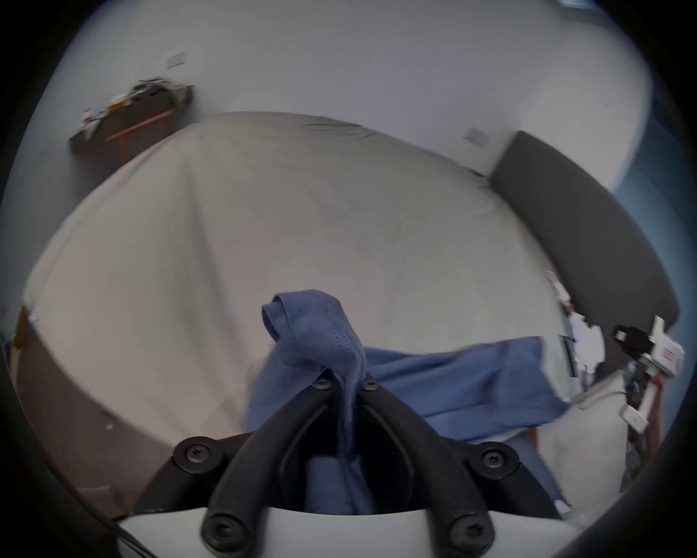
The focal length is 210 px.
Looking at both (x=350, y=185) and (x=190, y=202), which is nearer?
(x=190, y=202)

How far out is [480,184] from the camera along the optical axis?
3.871 feet

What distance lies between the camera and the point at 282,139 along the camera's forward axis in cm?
71.7

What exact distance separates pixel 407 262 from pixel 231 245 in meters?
0.345

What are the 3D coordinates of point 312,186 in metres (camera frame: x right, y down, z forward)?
(-0.097, -0.247, 0.506)

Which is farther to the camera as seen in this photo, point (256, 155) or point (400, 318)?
point (256, 155)

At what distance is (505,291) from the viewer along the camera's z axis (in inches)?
19.20

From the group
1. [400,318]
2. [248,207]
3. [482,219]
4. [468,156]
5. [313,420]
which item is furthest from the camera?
[468,156]

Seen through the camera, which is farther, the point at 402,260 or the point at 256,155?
the point at 256,155

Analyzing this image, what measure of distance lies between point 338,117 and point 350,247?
114.4 centimetres

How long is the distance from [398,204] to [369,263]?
295 mm

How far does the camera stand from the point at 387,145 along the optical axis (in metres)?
1.133

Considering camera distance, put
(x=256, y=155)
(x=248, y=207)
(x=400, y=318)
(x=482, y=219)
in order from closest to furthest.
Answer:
(x=400, y=318) → (x=248, y=207) → (x=256, y=155) → (x=482, y=219)

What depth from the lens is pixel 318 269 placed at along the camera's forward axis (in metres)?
0.343

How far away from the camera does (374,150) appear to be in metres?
0.932

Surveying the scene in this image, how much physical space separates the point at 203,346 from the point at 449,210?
0.822m

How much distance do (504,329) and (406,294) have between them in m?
0.280

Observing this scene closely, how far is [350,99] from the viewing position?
938mm

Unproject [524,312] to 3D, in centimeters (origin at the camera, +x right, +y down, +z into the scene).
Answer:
(52.0, 9.6, 46.3)

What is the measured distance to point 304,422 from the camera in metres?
0.062

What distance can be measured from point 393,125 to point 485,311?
1.250 metres

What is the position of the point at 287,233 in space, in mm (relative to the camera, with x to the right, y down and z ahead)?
(-116, -89, 373)

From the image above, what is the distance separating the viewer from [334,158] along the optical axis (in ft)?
2.277
